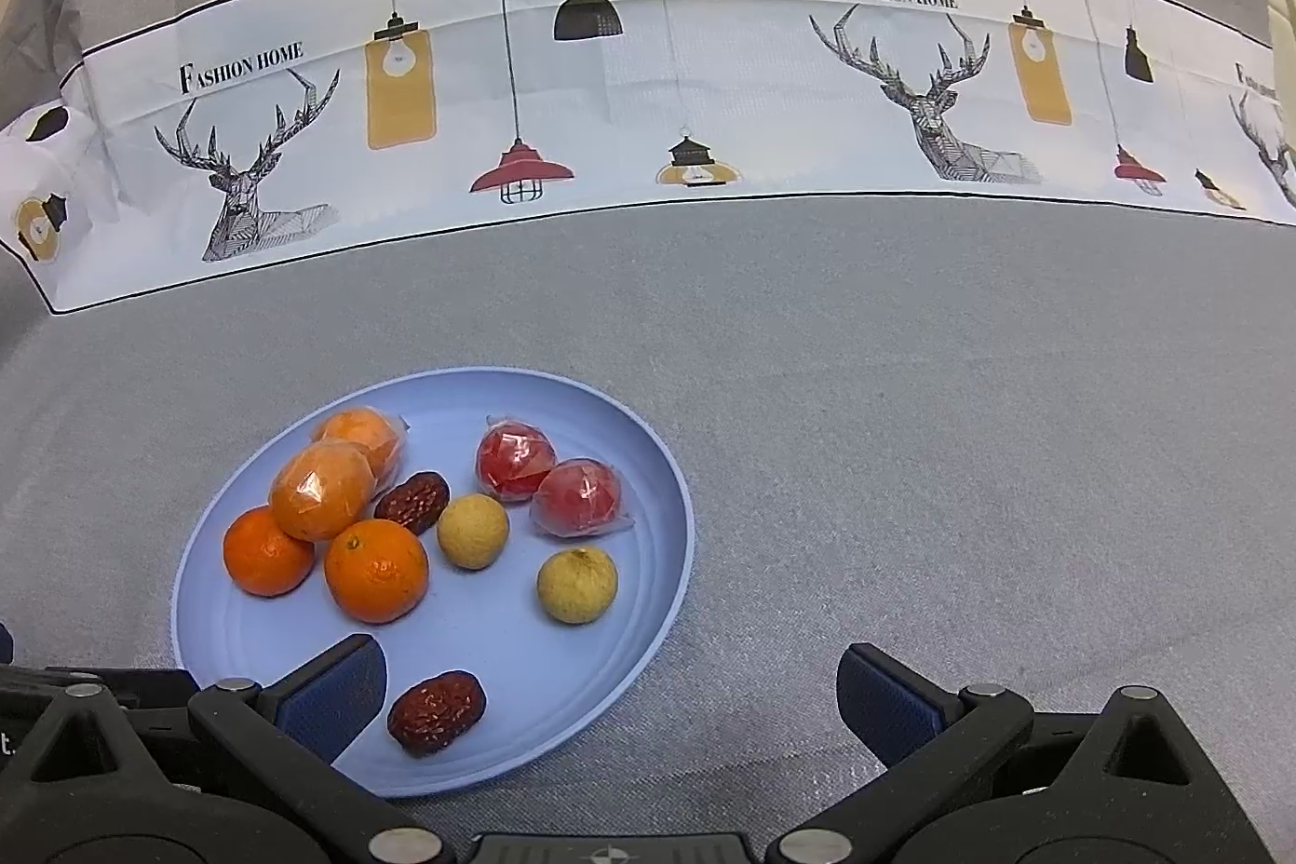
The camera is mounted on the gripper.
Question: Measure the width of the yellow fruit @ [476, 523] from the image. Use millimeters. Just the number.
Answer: 26

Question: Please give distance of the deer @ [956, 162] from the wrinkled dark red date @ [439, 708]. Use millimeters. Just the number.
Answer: 585

